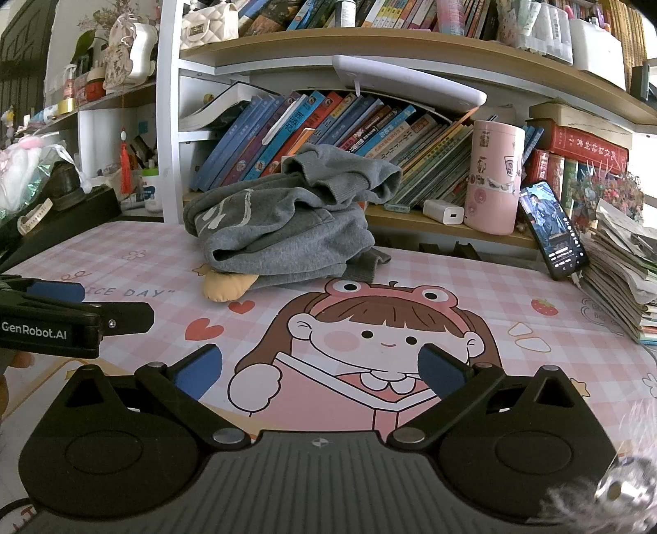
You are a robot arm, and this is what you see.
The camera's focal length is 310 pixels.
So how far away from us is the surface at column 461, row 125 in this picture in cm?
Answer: 40.9
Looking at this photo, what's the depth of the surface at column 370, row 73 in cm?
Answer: 33.2
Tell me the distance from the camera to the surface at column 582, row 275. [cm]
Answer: 33.2
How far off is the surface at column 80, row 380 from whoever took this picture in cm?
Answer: 6.2
